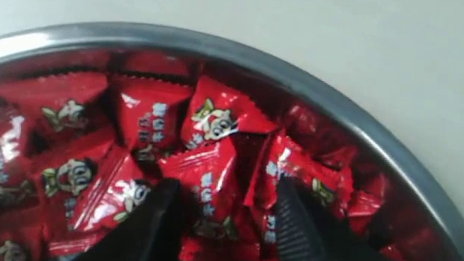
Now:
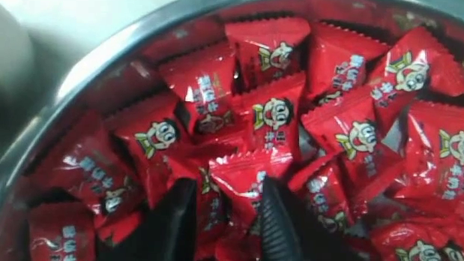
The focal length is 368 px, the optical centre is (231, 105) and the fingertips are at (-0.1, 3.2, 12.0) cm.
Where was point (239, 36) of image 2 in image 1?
[16, 97]
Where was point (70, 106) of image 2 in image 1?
out of view
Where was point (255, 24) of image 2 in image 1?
[36, 82]
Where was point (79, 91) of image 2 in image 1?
out of view
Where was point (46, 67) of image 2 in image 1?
out of view
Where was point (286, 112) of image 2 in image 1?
[88, 174]
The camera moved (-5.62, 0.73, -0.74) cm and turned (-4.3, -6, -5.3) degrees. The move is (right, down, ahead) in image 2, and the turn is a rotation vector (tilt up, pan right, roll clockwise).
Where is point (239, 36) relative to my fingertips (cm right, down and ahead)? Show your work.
In image 1: (16, 97)
Lens distortion: small
With the camera's turn undone = (16, 97) rotated by (4.3, 6, 5.3) degrees = (66, 53)
Parallax in x = 66 − 239 = -173 px
Pixels from centre = 66 − 231 = -165 px
Depth = (focal length × move right − pixels from centre × move ahead) ÷ parallax = (368 × (-5.62) − (-165) × (-0.74)) ÷ (-173) = (-2068.16 − 122.1) ÷ (-173) = -2190.26 ÷ (-173) = 12.7 cm
Right of the camera = (x − centre x) × depth ÷ focal length = (239 − 231) × 12.7 ÷ 368 = 0.3 cm
Down from the camera = (y − centre y) × depth ÷ focal length = (36 − 105) × 12.7 ÷ 368 = -2.4 cm
Offset = (right, down, depth) − fingertips = (0.3, -2.4, 12.7) − (-0.1, 3.2, 12.0) = (0.4, -5.6, 0.7) cm
Between the fingers? no
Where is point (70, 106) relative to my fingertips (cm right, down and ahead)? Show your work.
In image 1: out of view, so can't triangulate
Estimated depth ≈ 12.3 cm
Right of the camera = (x − centre x) × depth ÷ focal length = (70 − 231) × 12.3 ÷ 368 = -5.4 cm
Down from the camera = (y − centre y) × depth ÷ focal length = (106 − 105) × 12.3 ÷ 368 = 0.0 cm
Offset = (right, down, depth) − fingertips = (-5.4, 0.0, 12.3) − (-0.1, 3.2, 12.0) = (-5.3, -3.2, 0.3) cm
Between the fingers? no
